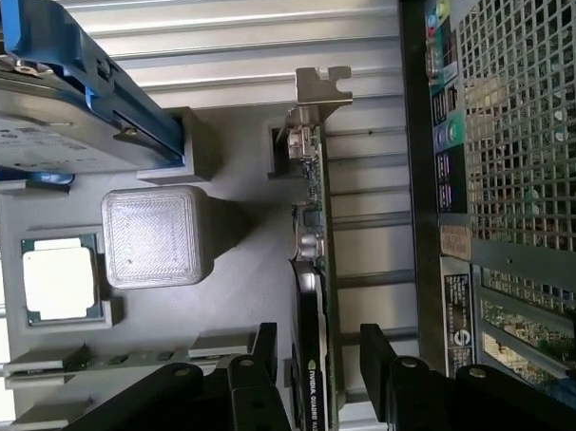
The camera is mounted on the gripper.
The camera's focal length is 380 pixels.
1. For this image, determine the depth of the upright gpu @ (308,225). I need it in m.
0.177 m
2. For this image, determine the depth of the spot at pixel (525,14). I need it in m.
0.141 m
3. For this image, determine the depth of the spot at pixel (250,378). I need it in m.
0.095 m
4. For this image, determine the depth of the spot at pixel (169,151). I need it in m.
0.195 m
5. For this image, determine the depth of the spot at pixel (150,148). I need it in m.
0.182 m
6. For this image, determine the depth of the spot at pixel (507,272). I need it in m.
0.164 m
